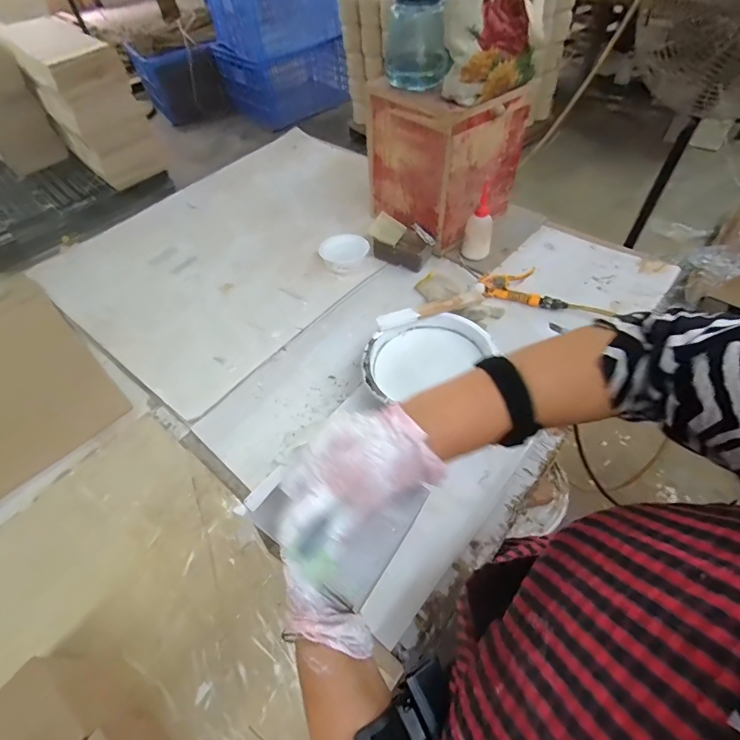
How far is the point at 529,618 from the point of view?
10.36 inches

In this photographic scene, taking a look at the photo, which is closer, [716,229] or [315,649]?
[315,649]

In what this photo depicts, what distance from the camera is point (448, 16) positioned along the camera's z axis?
0.668 m

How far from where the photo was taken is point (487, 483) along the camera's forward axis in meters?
0.631

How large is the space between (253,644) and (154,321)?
67.8cm

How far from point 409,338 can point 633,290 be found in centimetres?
50.6

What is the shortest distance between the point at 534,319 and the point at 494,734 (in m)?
0.738

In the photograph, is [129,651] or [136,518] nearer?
[129,651]

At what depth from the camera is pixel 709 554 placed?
214 millimetres

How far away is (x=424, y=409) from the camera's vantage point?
0.325 meters

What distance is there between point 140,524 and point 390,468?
20.78 inches

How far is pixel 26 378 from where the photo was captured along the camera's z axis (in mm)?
838

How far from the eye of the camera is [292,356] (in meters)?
0.823

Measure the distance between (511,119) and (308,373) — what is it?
2.226 ft

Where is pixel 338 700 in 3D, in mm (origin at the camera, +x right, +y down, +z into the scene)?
(-22, 239, 299)

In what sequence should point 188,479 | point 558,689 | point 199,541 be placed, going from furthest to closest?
point 188,479, point 199,541, point 558,689

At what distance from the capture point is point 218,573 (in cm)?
59.2

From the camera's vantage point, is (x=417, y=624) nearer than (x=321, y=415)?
Yes

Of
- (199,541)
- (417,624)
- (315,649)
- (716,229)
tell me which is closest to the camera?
(315,649)

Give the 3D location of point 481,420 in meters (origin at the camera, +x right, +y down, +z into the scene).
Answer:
(0.084, 0.038, 0.310)

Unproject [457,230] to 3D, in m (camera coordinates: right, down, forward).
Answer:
(0.205, -0.324, 0.963)

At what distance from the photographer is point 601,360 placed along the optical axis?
0.995 feet

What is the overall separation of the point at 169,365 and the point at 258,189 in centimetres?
72.1
